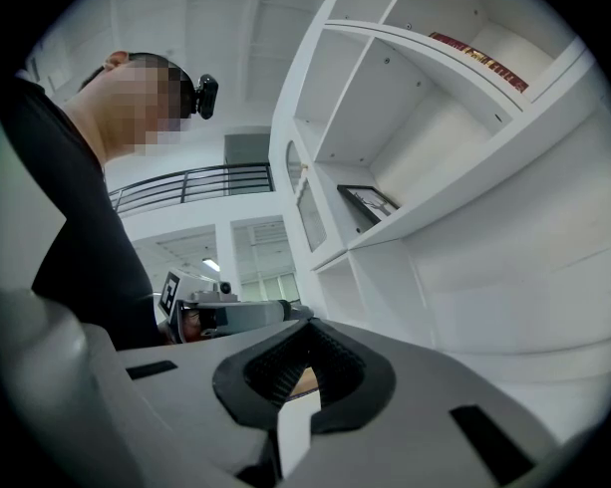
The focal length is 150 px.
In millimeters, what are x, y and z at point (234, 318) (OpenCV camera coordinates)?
(-70, 73, 134)

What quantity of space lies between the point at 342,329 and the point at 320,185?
420 millimetres

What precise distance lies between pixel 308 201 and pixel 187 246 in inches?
118.33

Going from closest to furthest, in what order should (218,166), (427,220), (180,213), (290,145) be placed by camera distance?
(427,220) → (290,145) → (180,213) → (218,166)

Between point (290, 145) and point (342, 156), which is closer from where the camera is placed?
point (342, 156)

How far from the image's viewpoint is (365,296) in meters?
0.349

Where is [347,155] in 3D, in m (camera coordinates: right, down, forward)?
(0.144, -0.309, 0.467)

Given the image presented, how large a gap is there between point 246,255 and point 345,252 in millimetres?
3436

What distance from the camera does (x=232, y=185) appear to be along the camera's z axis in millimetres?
2422

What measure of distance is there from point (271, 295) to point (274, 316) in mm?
4541

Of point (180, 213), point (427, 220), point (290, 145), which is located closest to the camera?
point (427, 220)

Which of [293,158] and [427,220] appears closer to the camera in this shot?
[427,220]

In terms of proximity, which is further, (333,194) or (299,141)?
(299,141)

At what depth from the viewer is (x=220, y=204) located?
198.4 cm

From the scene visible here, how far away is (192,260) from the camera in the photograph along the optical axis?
115.88 inches

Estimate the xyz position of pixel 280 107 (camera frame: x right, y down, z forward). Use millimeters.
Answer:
(-325, -1671, 1447)

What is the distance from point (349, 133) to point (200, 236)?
2838mm

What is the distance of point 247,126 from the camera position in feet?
8.584

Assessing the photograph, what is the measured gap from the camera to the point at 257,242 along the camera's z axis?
10.393ft

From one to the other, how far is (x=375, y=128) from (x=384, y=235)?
339 mm

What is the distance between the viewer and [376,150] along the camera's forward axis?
1.507 feet

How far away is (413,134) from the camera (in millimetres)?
332

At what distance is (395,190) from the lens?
1.484 ft
